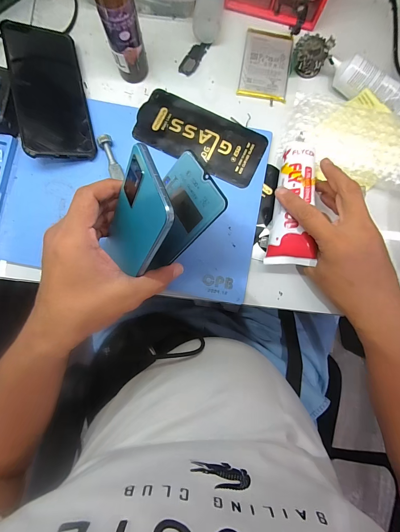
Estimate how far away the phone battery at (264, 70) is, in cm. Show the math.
Endpoints: (271, 32), (260, 98)
Actual span: about 8.9 cm
Span in the image = sqrt((271 - 260)^2 + (98 - 32)^2) = 67 px
Focal length: about 270 px
Depth = focal length * actual span / span in the image = 270 * 8.9 / 67 = 35.9 cm
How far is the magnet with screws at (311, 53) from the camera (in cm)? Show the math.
Endpoints: (309, 33), (309, 78)
Actual span: about 5.7 cm
Span in the image = 78 - 33 = 45 px
Depth = focal length * actual span / span in the image = 270 * 5.7 / 45 = 34.2 cm
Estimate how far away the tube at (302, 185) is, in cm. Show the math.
Endpoints: (299, 141), (289, 263)
Actual span: about 14.2 cm
Span in the image = sqrt((299 - 289)^2 + (263 - 141)^2) = 122 px
Depth = focal length * actual span / span in the image = 270 * 14.2 / 122 = 31.4 cm
